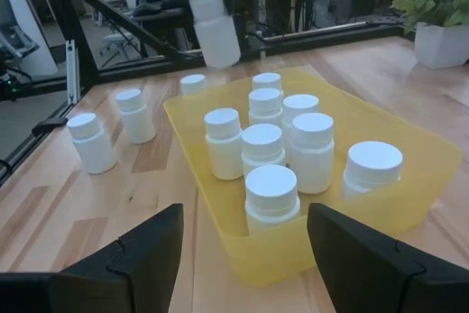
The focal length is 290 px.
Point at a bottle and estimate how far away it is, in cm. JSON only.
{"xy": [312, 130], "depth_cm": 25.0}
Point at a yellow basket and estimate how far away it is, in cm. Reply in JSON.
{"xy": [270, 253], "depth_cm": 19.2}
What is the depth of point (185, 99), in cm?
37.1
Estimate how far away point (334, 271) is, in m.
0.09
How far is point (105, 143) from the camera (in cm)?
37.1
